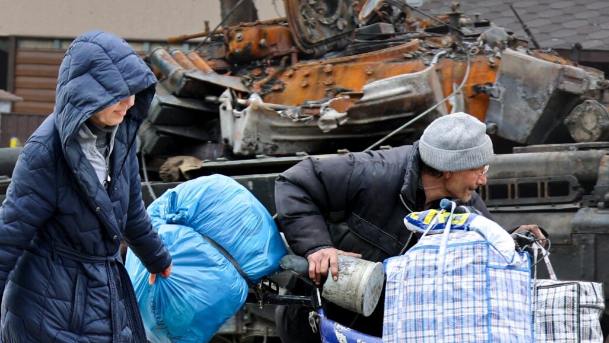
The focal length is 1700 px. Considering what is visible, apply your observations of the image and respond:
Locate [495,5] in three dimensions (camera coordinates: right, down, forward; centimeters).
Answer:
(176, -153, 1567)

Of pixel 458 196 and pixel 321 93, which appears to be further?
pixel 321 93

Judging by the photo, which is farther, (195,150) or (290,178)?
(195,150)

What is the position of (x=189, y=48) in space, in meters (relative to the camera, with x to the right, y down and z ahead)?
(-0.70, -0.75, 10.43)

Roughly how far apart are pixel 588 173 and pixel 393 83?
3.62ft

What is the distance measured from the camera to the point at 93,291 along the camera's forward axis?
5308 millimetres

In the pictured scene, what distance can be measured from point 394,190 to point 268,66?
3.86 metres

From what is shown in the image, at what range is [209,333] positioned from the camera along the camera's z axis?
5861mm

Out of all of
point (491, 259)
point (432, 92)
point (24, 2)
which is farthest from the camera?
point (24, 2)

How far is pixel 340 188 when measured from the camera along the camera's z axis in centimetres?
581

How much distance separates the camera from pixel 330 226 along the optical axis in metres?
6.12

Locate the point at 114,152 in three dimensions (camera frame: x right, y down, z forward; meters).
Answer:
(-0.61, -0.06, 5.47)

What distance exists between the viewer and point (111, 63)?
5354mm

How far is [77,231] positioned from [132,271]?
74 cm

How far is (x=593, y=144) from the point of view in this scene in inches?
333

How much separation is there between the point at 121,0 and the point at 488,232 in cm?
1376

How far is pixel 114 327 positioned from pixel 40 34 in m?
14.1

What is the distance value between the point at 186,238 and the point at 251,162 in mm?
2704

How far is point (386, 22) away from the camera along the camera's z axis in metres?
9.71

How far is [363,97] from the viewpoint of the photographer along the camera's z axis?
8599 mm

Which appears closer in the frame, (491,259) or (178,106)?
(491,259)

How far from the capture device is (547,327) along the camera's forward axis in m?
5.47

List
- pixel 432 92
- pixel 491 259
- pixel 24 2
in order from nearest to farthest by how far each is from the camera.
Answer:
pixel 491 259
pixel 432 92
pixel 24 2
